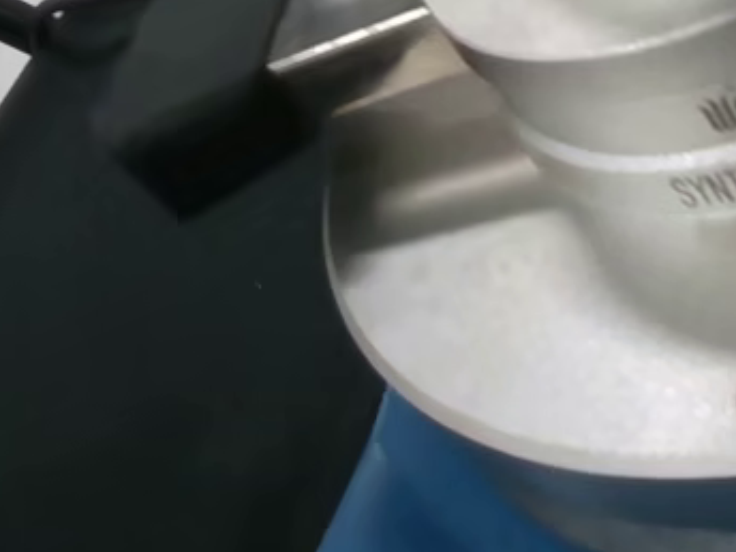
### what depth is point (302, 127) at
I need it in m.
0.188 metres.

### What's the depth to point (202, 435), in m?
0.335 metres.

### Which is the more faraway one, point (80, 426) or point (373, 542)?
Point (80, 426).

